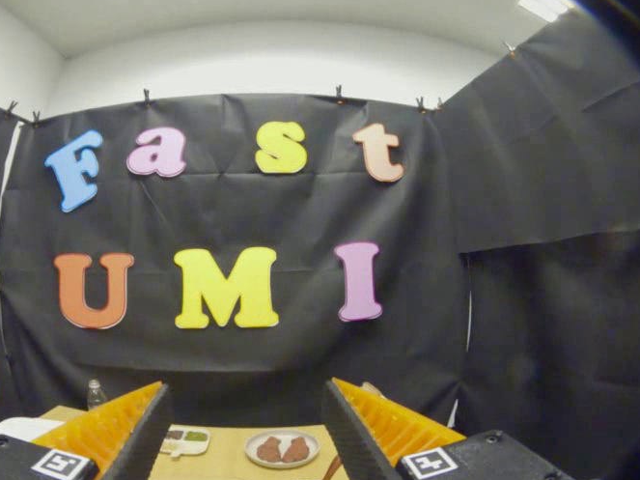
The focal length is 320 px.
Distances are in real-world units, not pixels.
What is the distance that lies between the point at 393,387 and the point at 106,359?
3.464 feet

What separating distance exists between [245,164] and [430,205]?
784 mm

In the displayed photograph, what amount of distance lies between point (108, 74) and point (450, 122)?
6.463 feet

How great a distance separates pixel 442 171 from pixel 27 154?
182.4 centimetres

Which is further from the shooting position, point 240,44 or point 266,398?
point 240,44

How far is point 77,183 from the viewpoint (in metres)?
0.886

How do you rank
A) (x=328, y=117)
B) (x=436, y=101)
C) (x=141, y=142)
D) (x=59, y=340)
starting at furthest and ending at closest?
(x=436, y=101) > (x=328, y=117) > (x=141, y=142) > (x=59, y=340)

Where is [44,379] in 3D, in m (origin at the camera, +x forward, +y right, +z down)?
(0.686, -0.972, 0.580)

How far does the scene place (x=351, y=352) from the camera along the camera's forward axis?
1.039m

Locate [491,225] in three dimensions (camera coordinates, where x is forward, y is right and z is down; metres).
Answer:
(1.067, 0.676, -0.076)

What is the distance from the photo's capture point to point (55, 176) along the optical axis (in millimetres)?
850

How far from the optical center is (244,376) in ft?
3.068

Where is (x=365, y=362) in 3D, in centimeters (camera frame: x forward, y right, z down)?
(103.8, 18.5, 48.8)

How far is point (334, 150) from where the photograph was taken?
4.158ft

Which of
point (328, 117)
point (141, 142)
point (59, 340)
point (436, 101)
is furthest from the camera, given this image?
point (436, 101)

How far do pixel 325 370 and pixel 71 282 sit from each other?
0.975 meters

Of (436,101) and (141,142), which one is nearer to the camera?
(141,142)

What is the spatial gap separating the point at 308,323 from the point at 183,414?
58.2cm

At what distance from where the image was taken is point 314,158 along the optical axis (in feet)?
4.034

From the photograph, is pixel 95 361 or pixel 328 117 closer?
pixel 95 361

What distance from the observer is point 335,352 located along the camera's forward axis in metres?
1.028

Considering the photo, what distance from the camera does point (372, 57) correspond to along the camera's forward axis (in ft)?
5.797

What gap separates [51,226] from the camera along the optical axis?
0.814m
